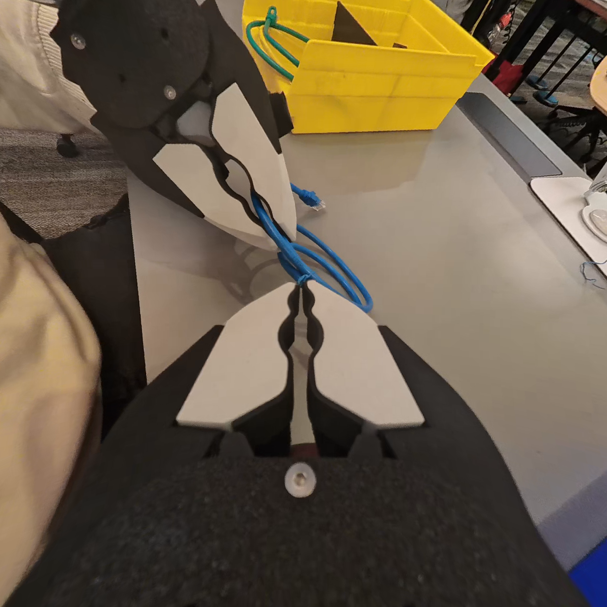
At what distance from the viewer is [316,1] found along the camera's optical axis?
383 millimetres

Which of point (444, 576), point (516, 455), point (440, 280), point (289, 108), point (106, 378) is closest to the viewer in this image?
point (444, 576)

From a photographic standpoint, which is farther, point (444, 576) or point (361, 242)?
point (361, 242)

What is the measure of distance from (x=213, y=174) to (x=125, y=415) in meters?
0.139

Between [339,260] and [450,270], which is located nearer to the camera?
[339,260]

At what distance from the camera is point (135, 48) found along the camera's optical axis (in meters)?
0.125

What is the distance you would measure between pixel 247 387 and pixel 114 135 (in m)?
0.162

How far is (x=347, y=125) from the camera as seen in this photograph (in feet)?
1.211

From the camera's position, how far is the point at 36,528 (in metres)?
0.164

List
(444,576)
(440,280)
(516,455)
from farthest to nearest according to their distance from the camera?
(440,280)
(516,455)
(444,576)

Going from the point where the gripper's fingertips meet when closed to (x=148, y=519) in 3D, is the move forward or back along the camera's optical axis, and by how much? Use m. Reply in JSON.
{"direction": "back", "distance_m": 0.099}

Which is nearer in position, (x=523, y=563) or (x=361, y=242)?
(x=523, y=563)

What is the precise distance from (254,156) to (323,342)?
0.414ft

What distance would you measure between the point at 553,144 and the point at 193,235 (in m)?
0.706

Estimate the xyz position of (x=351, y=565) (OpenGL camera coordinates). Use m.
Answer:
(0.007, -0.041, -0.040)

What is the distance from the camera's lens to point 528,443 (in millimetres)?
226

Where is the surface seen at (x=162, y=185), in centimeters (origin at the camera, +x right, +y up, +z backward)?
(-8.5, 7.1, -15.4)

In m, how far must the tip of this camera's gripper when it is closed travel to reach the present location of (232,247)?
0.140

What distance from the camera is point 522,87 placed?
255.2 centimetres

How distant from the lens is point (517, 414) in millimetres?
236

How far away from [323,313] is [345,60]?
335 millimetres

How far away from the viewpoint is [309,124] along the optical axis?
13.61 inches

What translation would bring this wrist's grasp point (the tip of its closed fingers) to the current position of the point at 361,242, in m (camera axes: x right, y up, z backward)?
(0.068, 0.060, -0.149)

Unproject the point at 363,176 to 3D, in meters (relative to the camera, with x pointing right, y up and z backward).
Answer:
(0.081, 0.173, -0.347)

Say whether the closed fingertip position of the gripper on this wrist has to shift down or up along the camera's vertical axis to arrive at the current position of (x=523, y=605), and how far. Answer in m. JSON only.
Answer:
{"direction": "down", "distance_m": 0.053}

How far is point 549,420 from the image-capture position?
0.239 metres

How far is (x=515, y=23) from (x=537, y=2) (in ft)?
11.547
